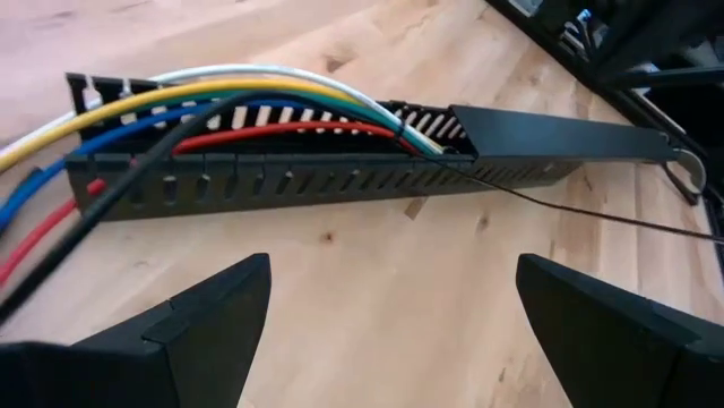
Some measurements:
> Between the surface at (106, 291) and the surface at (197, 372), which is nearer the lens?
The surface at (197, 372)
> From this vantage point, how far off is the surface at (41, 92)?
19.2 cm
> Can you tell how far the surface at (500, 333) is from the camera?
24.0 cm
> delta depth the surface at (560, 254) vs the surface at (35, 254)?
15.4 cm
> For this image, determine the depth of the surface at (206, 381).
7.0 cm
